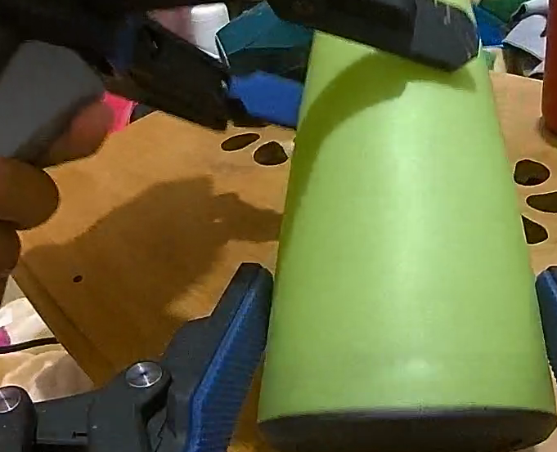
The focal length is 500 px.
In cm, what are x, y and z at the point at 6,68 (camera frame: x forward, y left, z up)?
(11.8, 7.6, 3.8)

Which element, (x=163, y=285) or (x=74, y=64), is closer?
(x=74, y=64)

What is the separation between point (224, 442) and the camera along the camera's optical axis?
0.288 feet

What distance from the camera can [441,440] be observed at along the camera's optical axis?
0.306 feet

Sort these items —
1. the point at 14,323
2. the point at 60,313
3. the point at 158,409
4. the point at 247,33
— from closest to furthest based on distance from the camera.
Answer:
the point at 158,409 < the point at 60,313 < the point at 247,33 < the point at 14,323

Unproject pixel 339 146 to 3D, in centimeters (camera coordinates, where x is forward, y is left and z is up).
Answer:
(11.5, -1.4, 1.8)

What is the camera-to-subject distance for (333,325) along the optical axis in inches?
3.62

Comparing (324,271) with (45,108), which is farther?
(45,108)

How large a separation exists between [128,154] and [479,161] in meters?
0.25

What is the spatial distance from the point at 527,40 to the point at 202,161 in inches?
16.19

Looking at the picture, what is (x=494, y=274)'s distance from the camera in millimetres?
92

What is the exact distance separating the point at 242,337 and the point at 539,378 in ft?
0.19

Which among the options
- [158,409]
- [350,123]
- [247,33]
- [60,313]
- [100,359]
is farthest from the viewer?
[247,33]

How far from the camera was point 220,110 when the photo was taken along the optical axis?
0.20m

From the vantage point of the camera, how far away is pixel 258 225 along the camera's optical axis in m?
0.23

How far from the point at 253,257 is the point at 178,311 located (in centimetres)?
4.1

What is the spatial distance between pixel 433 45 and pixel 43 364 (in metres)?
0.41

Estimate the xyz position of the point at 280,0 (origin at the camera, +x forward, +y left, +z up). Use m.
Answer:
(0.111, 0.001, 0.053)

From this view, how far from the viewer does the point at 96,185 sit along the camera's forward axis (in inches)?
11.44

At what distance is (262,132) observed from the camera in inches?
12.20

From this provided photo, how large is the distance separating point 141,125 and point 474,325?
0.31 m

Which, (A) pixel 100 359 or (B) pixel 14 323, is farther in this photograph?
(B) pixel 14 323

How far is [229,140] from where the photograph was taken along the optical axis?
310mm
